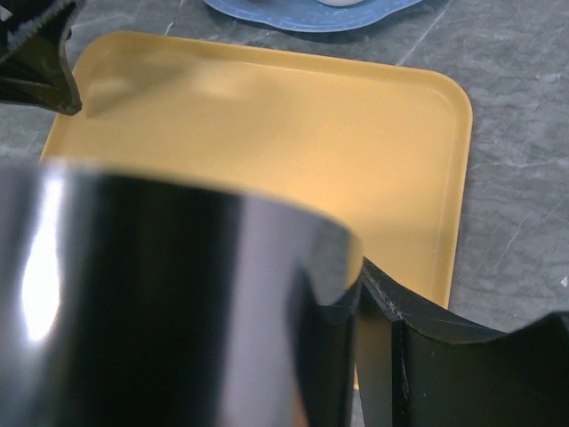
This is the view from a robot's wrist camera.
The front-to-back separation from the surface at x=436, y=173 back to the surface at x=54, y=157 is 4 centimetres.
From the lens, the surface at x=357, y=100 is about 29 centimetres away.
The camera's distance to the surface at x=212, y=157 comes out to 29 centimetres.
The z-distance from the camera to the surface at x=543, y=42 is 28 centimetres.
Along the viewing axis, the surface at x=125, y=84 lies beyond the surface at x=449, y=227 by 6 centimetres.
